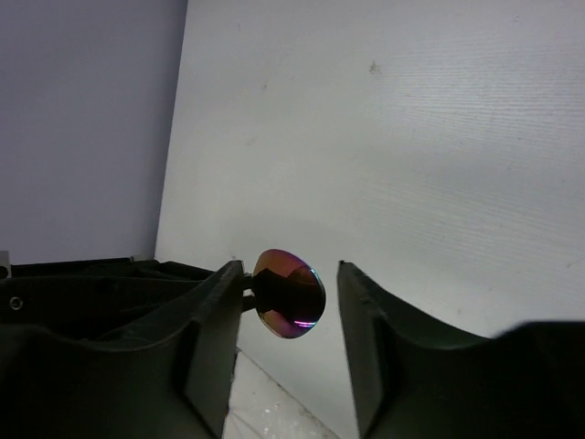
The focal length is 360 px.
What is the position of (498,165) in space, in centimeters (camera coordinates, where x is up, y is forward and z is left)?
(4.6, 31.7, -18.6)

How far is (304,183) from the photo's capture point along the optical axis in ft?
1.590

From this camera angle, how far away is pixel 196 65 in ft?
2.257

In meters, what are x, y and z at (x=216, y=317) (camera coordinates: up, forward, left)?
(-0.027, 0.098, 0.020)

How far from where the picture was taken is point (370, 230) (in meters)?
0.412

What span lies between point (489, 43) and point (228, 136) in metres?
0.407

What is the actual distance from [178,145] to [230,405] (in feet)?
1.640

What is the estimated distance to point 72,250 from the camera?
2.417 ft

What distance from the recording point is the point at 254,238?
1.842 feet

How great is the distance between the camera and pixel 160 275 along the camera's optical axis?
0.687 feet

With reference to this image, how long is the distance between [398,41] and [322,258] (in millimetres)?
265

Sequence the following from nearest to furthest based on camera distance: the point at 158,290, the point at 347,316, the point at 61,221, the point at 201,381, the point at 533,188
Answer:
the point at 201,381 < the point at 347,316 < the point at 158,290 < the point at 533,188 < the point at 61,221

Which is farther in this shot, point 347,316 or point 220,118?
point 220,118

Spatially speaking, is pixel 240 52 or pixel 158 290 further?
pixel 240 52

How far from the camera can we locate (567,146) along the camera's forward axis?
0.925ft

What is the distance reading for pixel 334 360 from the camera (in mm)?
450

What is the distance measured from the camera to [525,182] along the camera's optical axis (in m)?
0.302

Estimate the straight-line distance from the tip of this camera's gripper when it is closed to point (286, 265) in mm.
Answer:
12

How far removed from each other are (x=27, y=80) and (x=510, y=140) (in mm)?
728

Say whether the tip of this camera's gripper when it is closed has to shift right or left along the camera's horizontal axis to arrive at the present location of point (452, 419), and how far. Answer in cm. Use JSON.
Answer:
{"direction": "right", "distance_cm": 2.3}

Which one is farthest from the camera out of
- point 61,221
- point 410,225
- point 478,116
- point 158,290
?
point 61,221

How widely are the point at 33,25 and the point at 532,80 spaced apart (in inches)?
28.65

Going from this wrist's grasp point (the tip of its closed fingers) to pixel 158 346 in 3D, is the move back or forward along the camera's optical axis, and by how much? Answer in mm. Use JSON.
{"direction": "back", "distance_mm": 89}

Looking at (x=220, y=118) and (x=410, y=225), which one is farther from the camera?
(x=220, y=118)

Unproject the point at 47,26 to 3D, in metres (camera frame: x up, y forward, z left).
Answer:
(0.326, 0.609, 0.413)

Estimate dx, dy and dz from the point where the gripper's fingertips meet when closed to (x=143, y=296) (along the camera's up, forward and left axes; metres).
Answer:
(-0.018, 0.027, 0.072)

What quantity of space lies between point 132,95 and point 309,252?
0.519 m
